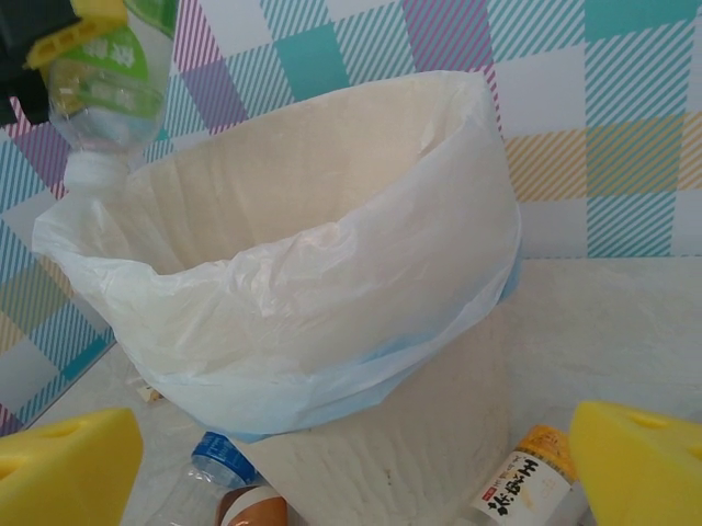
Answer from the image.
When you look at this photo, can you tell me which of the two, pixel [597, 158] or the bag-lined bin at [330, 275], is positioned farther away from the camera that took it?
pixel [597, 158]
